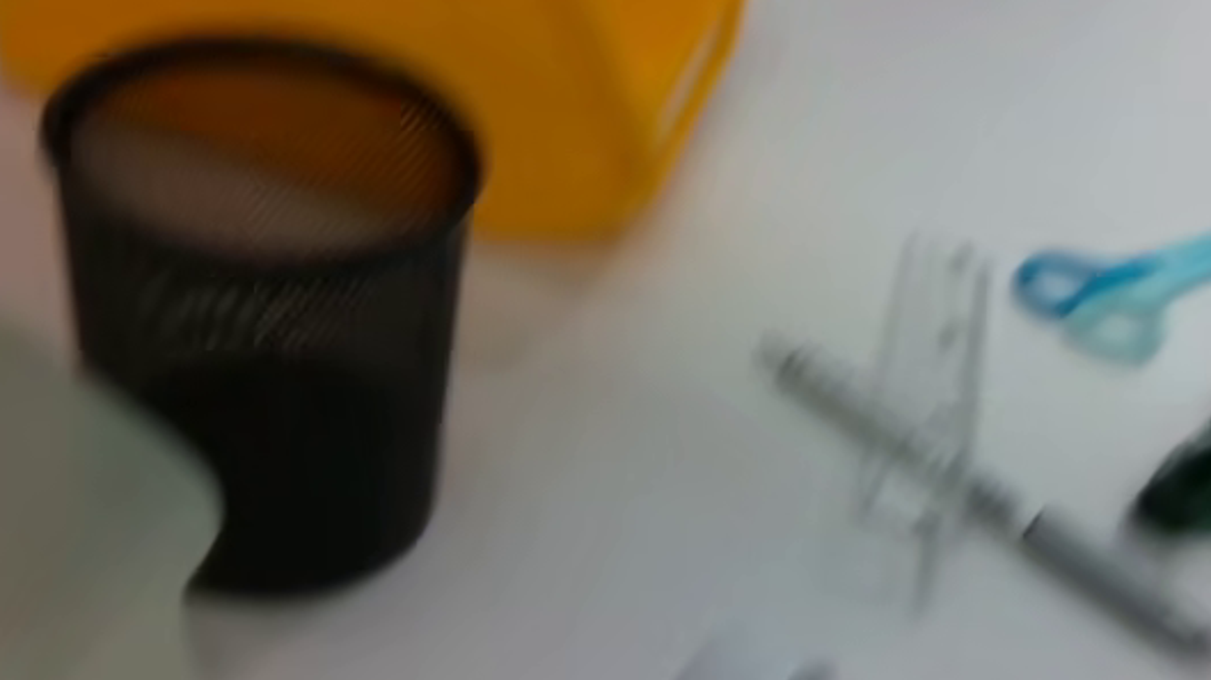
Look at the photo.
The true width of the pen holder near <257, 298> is 7.5 cm.
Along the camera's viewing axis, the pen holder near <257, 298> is 25.6 cm out.
